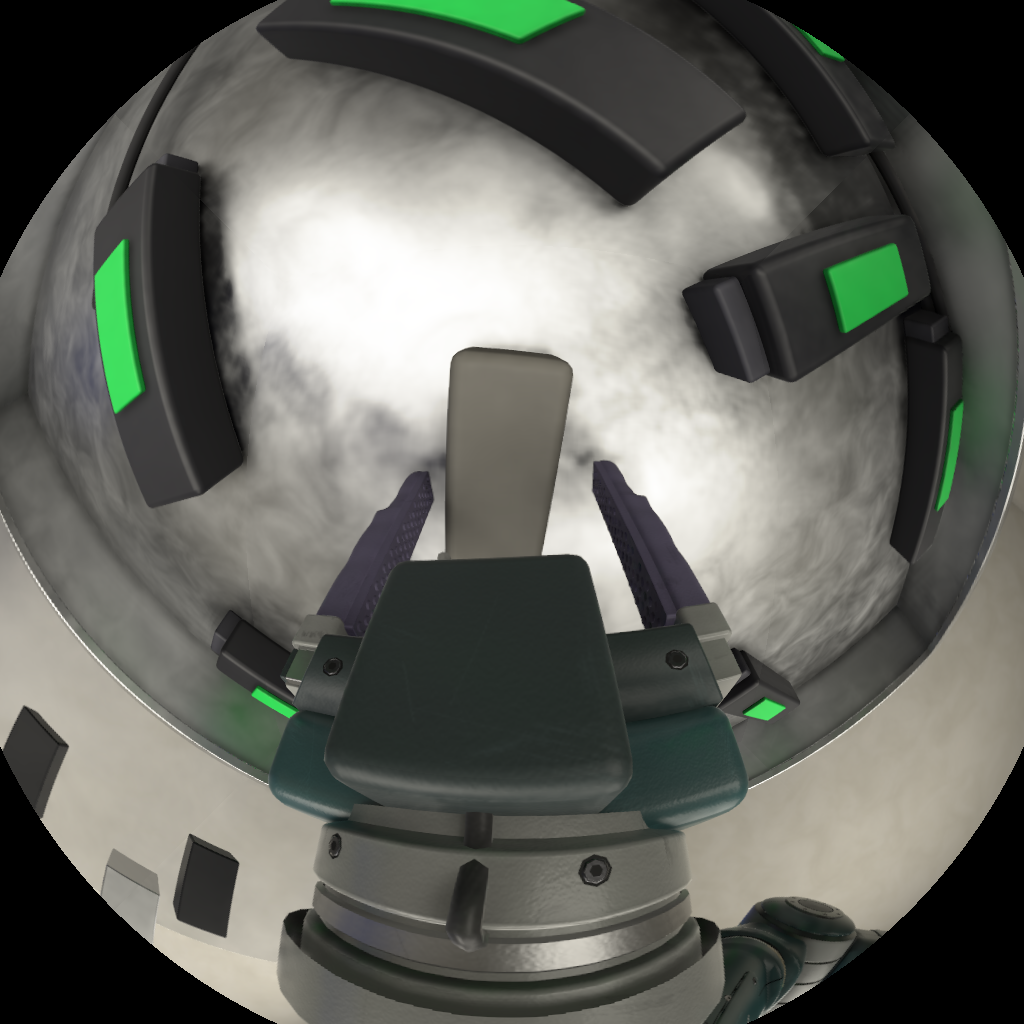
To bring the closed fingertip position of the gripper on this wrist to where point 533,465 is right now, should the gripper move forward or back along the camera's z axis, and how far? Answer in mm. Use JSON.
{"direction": "back", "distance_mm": 25}

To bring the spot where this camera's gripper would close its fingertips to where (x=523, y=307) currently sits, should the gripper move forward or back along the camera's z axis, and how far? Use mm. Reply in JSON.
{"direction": "back", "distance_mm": 25}

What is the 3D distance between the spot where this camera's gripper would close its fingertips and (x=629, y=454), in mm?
70

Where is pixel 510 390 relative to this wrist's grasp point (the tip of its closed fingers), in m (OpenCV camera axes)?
(0.000, -0.031, -0.042)

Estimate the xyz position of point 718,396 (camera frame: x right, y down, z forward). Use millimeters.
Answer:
(119, -67, 164)

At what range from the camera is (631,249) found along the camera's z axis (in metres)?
0.12

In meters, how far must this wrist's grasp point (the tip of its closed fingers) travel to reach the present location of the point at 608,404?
0.07

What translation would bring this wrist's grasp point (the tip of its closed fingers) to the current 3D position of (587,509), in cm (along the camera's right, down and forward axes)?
(4.6, 1.4, 3.3)

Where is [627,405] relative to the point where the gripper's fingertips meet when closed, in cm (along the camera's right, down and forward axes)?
(6.2, -4.1, 0.0)

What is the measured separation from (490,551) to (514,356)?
9.1 centimetres

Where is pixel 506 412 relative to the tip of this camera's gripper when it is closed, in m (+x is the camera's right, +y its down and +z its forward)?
(-0.002, -0.024, -0.037)

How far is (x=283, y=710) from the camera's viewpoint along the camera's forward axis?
0.25 m

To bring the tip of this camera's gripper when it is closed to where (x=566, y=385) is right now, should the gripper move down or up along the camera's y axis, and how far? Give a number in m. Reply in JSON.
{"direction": "up", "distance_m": 0.034}

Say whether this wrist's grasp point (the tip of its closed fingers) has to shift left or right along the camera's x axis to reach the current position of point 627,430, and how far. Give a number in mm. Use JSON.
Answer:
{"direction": "right", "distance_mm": 64}

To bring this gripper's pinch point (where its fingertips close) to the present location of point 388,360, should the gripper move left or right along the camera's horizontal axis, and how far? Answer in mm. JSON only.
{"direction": "left", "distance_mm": 63}

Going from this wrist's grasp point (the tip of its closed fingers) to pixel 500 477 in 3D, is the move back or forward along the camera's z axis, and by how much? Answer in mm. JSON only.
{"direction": "back", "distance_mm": 23}

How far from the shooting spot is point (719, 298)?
108 mm

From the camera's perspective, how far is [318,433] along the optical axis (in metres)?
0.17

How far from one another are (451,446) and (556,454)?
44mm

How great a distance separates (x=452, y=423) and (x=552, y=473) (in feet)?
0.16
